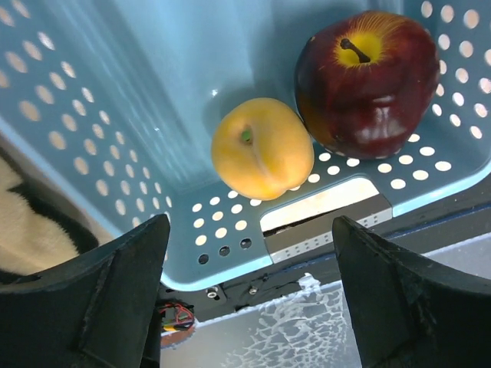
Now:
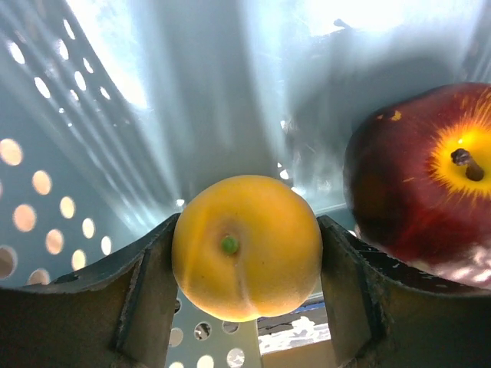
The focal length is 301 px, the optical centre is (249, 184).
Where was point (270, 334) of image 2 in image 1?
[281, 297]
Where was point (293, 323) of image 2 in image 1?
[300, 281]
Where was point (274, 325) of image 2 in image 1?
[283, 284]
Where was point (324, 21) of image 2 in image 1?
out of view
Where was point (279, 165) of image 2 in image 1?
hidden
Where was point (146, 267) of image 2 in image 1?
on the gripper
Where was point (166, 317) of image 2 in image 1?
on the gripper
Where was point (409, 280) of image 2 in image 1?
on the gripper
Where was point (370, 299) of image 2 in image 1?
on the gripper
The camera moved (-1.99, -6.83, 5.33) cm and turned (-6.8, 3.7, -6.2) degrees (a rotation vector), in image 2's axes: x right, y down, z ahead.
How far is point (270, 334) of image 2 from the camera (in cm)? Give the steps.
In image 1: (281, 297)
Lens distortion: small
With the camera's turn undone = (281, 297) rotated by (6.8, -3.7, 6.2) degrees = (251, 259)
Shift in y = 259 - 334 = -75 px
Pixels from centre = 259 - 184 = 75 px
Depth = (focal length · move down - pixels from centre · move ahead) / shift = (301 · (-6.83) - 75 · 5.33) / (-75) = (-2055.83 - 399.75) / (-75) = -2455.58 / (-75) = 32.7 cm
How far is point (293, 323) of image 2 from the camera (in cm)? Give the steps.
In image 1: (300, 281)
Lens distortion: small
With the camera's turn undone = (300, 281) rotated by (6.8, -3.7, 6.2) degrees = (271, 246)
Shift in y = 246 - 323 = -77 px
Pixels from centre = 246 - 184 = 62 px
Depth = (focal length · move down - pixels from centre · move ahead) / shift = (301 · (-6.83) - 62 · 5.33) / (-77) = (-2055.83 - 330.46) / (-77) = -2386.29 / (-77) = 31.0 cm
